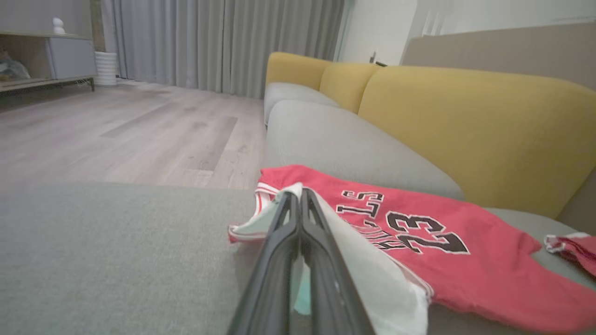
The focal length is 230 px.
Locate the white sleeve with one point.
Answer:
(376, 279)

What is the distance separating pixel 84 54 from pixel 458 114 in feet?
9.43

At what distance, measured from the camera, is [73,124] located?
1.38 metres

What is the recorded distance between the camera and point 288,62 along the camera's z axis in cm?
251.9

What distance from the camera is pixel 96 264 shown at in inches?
7.83

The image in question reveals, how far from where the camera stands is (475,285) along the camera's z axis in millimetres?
225

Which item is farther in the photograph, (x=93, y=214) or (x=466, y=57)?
(x=466, y=57)

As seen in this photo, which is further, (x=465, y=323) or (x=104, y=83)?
(x=104, y=83)

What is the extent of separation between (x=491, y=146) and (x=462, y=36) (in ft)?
2.84

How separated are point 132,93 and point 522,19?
3171mm

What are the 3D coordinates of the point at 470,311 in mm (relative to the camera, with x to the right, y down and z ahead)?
(165, 129, 208)

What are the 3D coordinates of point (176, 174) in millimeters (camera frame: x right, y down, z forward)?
(-577, -14, 1078)

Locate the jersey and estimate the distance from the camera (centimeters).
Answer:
(443, 242), 28.2 centimeters

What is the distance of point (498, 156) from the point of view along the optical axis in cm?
62.2

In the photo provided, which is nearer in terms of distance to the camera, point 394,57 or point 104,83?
point 394,57

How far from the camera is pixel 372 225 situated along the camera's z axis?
31.0cm

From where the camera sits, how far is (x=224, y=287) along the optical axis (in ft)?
0.65

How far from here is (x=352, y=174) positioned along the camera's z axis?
0.57 meters

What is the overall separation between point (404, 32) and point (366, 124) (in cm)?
103.1
